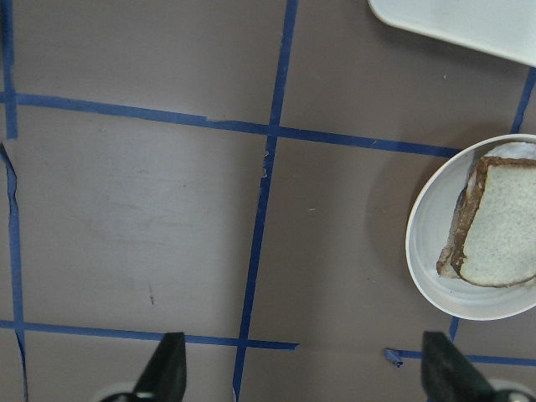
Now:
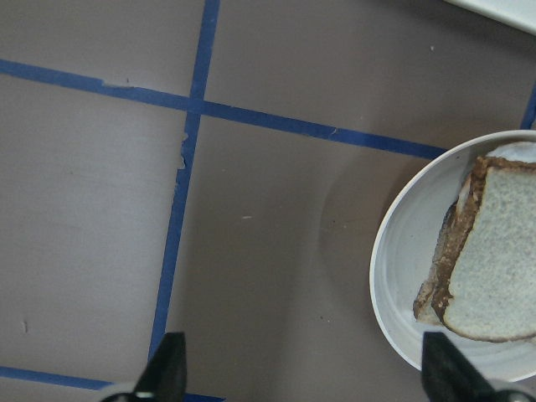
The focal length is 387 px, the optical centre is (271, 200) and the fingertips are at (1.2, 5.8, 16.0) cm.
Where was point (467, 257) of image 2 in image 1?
[475, 228]
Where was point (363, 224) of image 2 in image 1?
[398, 209]
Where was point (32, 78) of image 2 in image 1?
[156, 119]
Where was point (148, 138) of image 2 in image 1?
[240, 157]
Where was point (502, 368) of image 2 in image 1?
[504, 307]
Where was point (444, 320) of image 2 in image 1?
[460, 273]
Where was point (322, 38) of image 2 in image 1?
[364, 75]
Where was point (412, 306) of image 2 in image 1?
[436, 265]
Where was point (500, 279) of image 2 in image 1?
[499, 242]
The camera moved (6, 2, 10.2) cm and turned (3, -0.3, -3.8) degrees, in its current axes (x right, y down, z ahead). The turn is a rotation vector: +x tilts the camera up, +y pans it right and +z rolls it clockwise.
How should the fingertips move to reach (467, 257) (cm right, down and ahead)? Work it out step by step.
In image 1: (475, 228)
Lens distortion: small, but the shift is too small to rely on once the turn is undone
Depth ≈ 26.7 cm
Right of the camera = (x - centre x) · depth / focal length = (467 - 271) · 26.7 / 387 = 13.5 cm
Down from the camera = (y - centre y) · depth / focal length = (257 - 200) · 26.7 / 387 = 3.9 cm
Offset = (right, down, depth) - fingertips = (13.5, 3.9, 26.7) - (1.2, 5.8, 16.0) = (12.3, -1.9, 10.7) cm
Is that point where the fingertips would close? no
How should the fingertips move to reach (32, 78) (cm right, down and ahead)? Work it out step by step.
In image 1: (156, 119)
Lens distortion: small
Corrected for the turn = (156, 119) rotated by (-3, 0.3, 3.8) degrees = (164, 133)
Disparity in x = 164 - 32 = 132 px
Pixels from centre = 164 - 271 = -107 px
Depth = (focal length · move right - pixels from centre · move ahead) / disparity = (387 · 6 - (-107) · 10.2) / 132 = (2322 - (-1091.4)) / 132 = 3413.4 / 132 = 25.9 cm
Right of the camera = (x - centre x) · depth / focal length = (32 - 271) · 25.9 / 387 = -16.0 cm
Down from the camera = (y - centre y) · depth / focal length = (78 - 200) · 25.9 / 387 = -8.2 cm
Offset = (right, down, depth) - fingertips = (-16.0, -8.2, 25.9) - (1.2, 5.8, 16.0) = (-17.2, -14.0, 9.9) cm
Is that point where the fingertips would close? no
